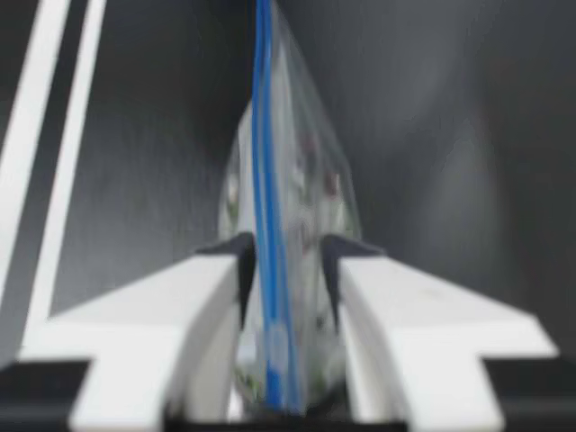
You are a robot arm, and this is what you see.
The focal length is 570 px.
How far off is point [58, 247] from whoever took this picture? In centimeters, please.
Approx. 34.7 cm.
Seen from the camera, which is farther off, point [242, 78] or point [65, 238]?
Point [242, 78].
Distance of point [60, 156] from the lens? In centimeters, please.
Approx. 37.7 cm.
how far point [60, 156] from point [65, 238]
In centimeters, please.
Approx. 6.1 cm.
